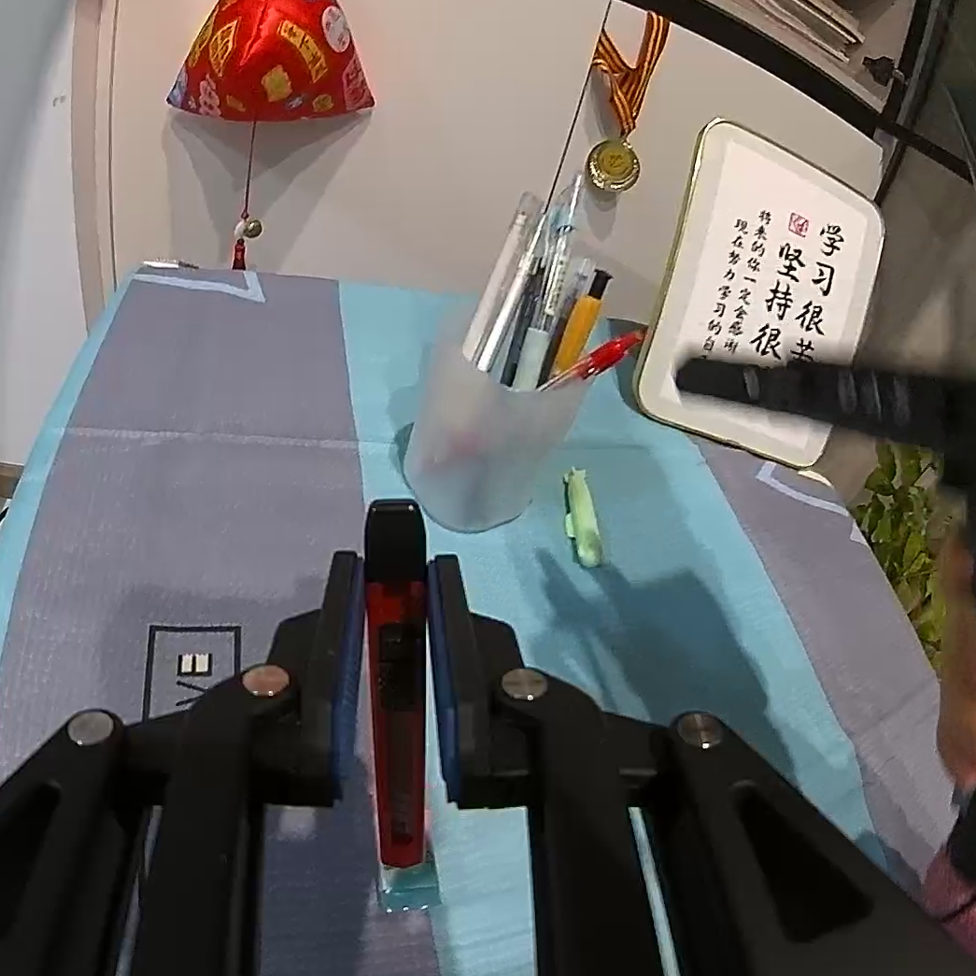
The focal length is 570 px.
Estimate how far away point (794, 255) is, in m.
0.354
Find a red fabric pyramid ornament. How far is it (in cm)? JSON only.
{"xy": [272, 55], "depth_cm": 36.9}
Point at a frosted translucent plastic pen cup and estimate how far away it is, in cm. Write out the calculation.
Location: (480, 446)
Endpoints: (421, 410), (544, 466)
Span in pixels = sqrt((544 - 421)^2 + (466 - 410)^2) = 135 px
Actual span ≈ 6.5 cm
Depth = focal length * actual span / span in pixels = 570 * 6.5 / 135 = 27.4 cm
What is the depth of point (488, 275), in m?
0.694
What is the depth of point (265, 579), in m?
0.245
